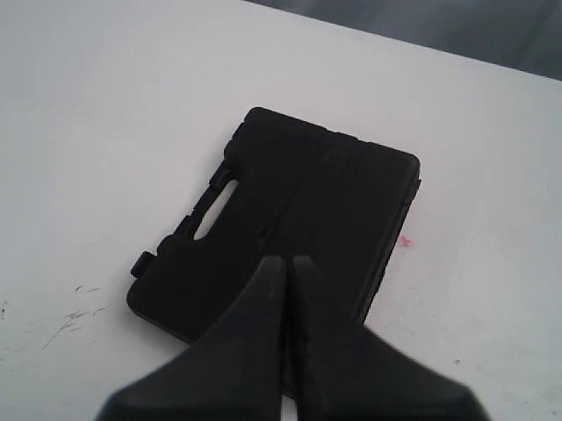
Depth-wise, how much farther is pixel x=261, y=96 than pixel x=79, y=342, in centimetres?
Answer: 14.3 centimetres.
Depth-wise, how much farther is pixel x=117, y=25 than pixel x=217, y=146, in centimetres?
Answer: 13.8 centimetres.
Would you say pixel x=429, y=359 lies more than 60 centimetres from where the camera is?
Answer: Nope.
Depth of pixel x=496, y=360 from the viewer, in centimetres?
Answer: 41.6 centimetres.
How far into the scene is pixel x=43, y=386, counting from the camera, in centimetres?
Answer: 44.3 centimetres.
